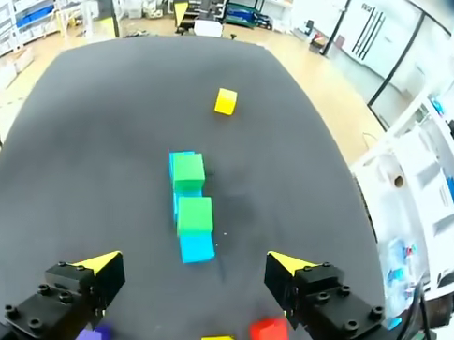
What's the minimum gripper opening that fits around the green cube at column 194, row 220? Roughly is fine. Approximately 3 centimeters
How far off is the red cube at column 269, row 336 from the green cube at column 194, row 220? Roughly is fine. Approximately 15 centimeters
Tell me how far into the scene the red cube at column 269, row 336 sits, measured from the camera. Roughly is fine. Approximately 15 centimeters
